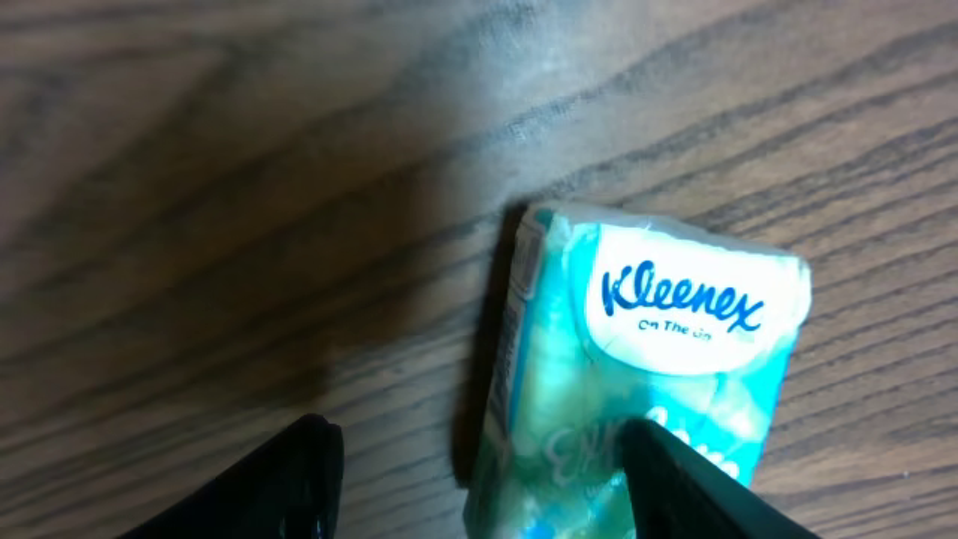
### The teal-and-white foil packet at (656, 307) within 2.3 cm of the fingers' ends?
No

